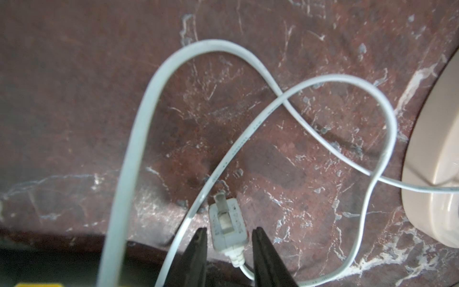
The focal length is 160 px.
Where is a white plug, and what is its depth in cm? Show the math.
Pixel: (233, 235)
Edge pixels: (211, 232), (245, 226)
Span in the image = sqrt((245 - 211)^2 + (232 - 226)^2) = 35 px
Real span ≈ 1.8 cm
Depth = focal length * real span / span in the image = 160 * 1.8 / 35 = 8.2 cm
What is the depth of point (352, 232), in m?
0.148
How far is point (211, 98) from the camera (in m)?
0.088
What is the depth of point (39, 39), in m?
0.067
